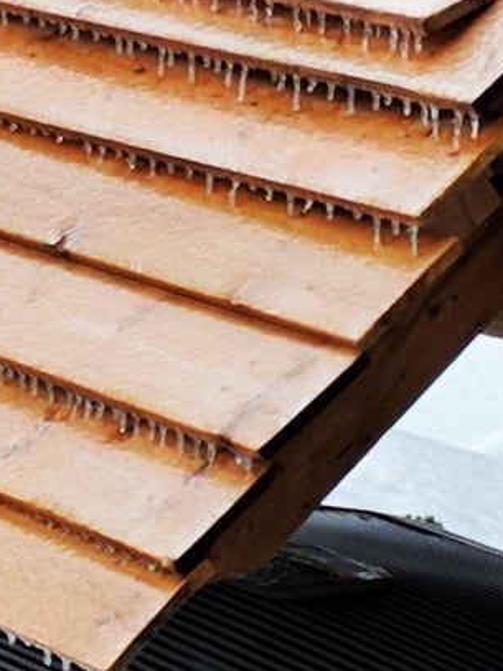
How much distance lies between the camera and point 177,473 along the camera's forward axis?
6.49 feet

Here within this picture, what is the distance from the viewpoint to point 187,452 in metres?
1.99

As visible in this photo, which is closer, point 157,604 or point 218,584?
point 157,604

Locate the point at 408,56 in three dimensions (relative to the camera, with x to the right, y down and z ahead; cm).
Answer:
(13, -23, 200)

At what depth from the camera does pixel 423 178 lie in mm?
1933

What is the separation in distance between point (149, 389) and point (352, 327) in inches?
8.2

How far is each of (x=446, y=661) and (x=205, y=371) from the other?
583 mm

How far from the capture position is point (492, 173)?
204 cm

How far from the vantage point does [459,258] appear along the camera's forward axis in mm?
1991

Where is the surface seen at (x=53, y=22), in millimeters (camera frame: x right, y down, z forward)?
(-197, -312, 2376)

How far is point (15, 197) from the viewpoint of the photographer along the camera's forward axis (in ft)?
7.52

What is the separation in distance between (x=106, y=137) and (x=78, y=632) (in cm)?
50

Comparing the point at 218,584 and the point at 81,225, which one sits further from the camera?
the point at 218,584

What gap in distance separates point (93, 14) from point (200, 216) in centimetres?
29

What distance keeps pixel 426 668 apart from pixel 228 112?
63cm

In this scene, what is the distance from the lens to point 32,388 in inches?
85.4

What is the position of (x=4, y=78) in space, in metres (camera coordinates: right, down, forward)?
(-0.25, -0.26, 2.38)

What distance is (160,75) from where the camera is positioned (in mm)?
2240

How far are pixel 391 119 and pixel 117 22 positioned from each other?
14.0 inches

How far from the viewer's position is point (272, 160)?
206 centimetres
